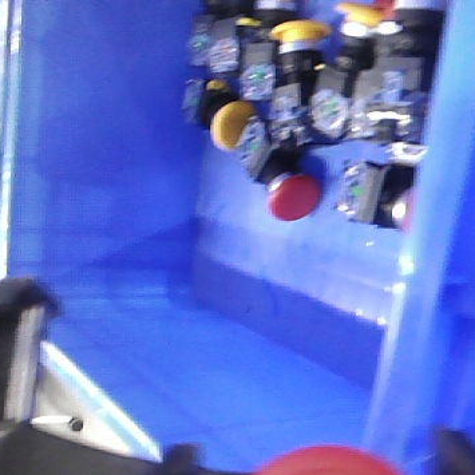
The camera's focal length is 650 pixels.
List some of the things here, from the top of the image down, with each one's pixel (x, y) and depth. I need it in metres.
- yellow push button: [292, 31]; 0.406 m
- yellow push button: [226, 127]; 0.490 m

